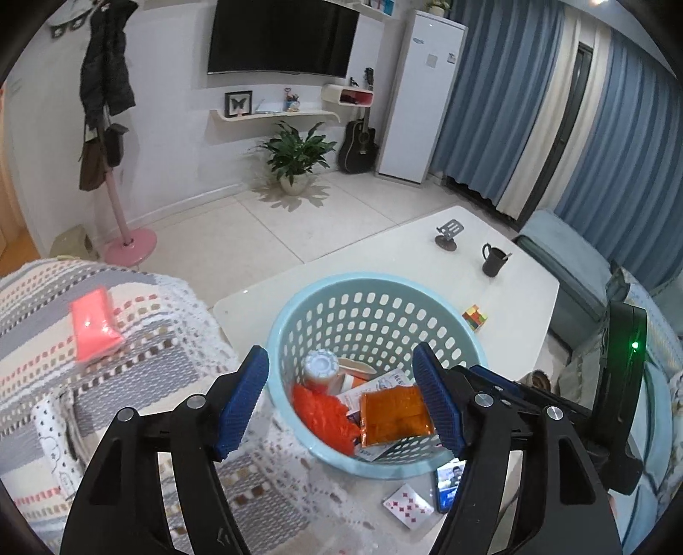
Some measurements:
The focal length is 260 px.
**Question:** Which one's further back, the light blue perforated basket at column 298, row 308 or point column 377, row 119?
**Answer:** point column 377, row 119

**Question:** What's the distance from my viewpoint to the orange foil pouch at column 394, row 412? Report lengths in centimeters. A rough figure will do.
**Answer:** 31

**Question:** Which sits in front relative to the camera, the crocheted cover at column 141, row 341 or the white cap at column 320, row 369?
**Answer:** crocheted cover

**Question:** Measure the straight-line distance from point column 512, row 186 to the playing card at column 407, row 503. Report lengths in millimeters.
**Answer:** 2442

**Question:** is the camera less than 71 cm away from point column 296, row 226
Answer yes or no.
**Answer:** no

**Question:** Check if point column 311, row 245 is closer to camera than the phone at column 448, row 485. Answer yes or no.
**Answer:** no

